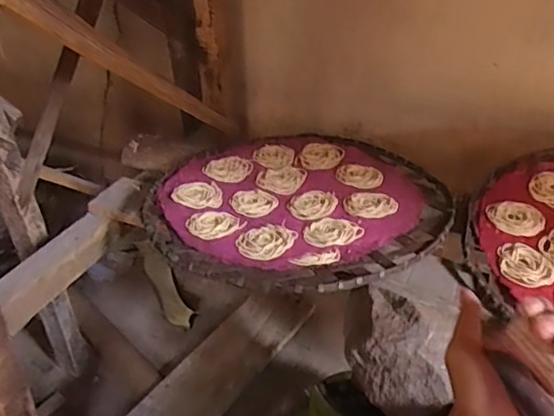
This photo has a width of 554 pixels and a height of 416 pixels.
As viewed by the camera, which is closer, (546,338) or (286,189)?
(546,338)

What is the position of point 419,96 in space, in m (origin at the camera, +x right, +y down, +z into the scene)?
(0.268, -0.209, 1.051)

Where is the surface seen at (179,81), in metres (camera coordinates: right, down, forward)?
(-0.211, -0.273, 1.223)

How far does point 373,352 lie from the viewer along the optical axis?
0.604 metres

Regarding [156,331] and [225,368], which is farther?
[156,331]

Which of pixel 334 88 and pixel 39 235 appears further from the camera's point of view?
pixel 334 88

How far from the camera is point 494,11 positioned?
920 millimetres

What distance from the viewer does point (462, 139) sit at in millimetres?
1068

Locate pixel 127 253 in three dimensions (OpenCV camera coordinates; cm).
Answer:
(-38.5, 11.6, 146.4)

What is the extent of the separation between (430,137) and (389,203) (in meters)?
0.370

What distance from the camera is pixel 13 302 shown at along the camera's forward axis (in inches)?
27.94

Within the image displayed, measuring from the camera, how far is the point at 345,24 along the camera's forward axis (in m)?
1.058

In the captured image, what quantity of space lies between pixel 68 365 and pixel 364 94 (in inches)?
30.47

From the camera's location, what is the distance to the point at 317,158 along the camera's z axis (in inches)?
35.36

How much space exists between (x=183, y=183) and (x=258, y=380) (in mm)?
419

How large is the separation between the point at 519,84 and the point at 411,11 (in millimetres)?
230

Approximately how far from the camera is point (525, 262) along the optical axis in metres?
0.708

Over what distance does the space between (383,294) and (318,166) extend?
0.316 metres

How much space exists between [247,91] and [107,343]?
624 millimetres

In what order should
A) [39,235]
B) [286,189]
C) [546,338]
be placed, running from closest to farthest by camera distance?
1. [546,338]
2. [286,189]
3. [39,235]

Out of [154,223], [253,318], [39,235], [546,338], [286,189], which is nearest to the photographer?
[546,338]

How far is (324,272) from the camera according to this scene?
0.644 meters

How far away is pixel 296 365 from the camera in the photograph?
1076 millimetres
